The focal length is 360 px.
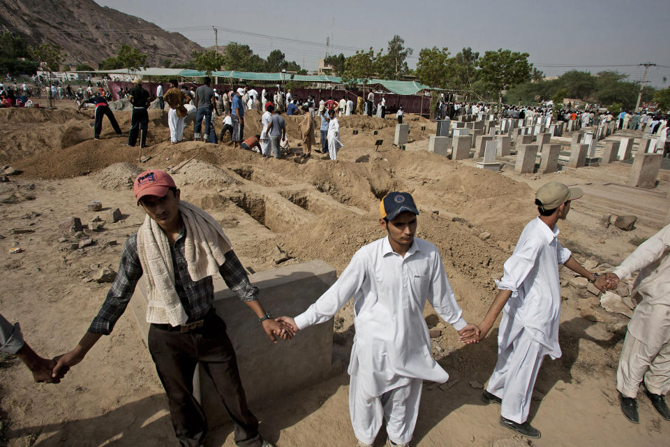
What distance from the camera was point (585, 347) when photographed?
371 cm

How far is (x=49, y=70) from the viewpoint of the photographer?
23141 mm

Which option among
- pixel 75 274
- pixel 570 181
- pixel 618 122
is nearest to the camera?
pixel 75 274

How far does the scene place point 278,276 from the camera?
2523mm

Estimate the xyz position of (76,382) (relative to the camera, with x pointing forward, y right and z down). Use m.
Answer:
(2.75, -1.99, 1.22)

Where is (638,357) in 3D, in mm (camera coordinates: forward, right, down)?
(2824, 2401, 1061)

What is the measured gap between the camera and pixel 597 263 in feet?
18.4

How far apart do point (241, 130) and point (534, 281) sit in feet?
39.3

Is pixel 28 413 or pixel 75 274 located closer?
pixel 28 413

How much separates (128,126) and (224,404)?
13753 mm

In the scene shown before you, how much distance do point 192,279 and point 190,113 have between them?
472 inches

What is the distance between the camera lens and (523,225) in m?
6.92

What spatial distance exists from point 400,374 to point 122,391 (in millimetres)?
2124

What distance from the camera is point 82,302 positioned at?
12.5 ft

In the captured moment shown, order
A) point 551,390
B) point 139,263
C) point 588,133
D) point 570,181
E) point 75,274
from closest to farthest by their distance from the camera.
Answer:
point 139,263 → point 551,390 → point 75,274 → point 570,181 → point 588,133

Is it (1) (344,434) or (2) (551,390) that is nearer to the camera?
(1) (344,434)

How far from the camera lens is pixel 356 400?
2.25 m

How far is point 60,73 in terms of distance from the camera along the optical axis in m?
40.4

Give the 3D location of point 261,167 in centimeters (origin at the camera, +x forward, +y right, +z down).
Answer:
(1010, -208, -157)

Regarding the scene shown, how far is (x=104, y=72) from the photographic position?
120ft

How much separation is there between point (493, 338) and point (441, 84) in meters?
32.4

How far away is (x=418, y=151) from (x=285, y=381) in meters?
11.4

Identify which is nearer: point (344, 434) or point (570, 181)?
point (344, 434)
